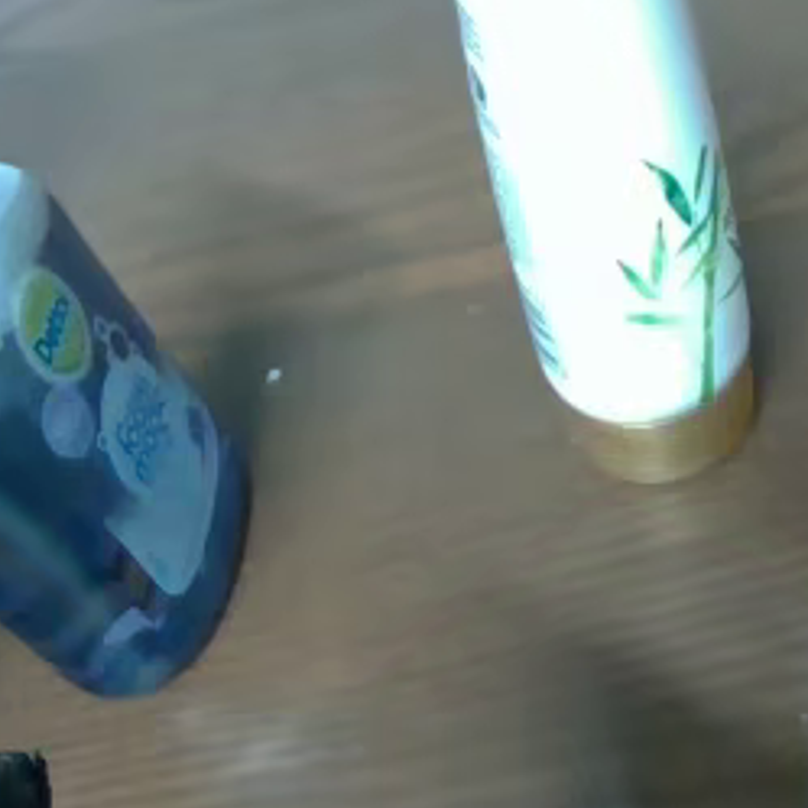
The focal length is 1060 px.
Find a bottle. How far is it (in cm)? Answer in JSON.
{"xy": [588, 92], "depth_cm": 17.2}
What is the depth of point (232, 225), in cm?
35.4
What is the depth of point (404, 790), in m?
0.221
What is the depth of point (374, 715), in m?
0.233
